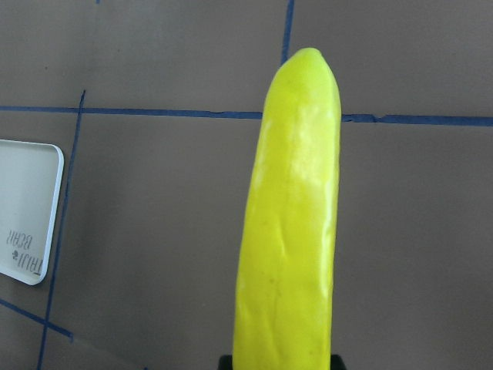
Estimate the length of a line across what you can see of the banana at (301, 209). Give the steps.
True span: about 3.5 cm
Endpoints: (246, 207), (336, 211)
Span in pixels = sqrt((336 - 246)^2 + (211 - 207)^2) = 90 px
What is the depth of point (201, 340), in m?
0.503
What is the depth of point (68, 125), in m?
0.679
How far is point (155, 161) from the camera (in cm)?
57.3
